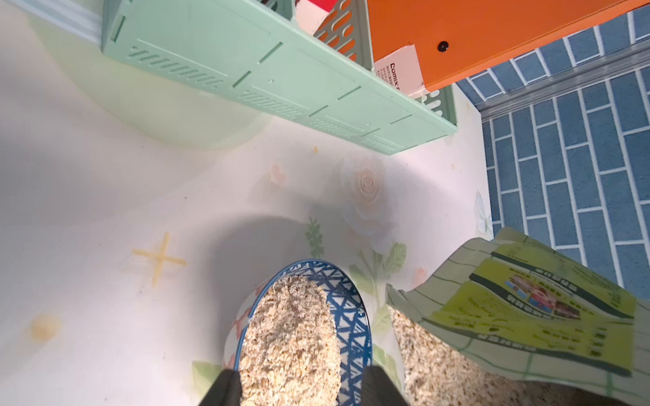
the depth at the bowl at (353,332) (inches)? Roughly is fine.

9 in

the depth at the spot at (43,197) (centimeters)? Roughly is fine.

15 cm

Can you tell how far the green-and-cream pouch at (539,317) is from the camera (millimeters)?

186 mm

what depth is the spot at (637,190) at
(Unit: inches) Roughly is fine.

23 in

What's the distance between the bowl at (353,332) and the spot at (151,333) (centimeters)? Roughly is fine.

14 cm

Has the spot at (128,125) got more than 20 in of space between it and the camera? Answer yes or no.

no

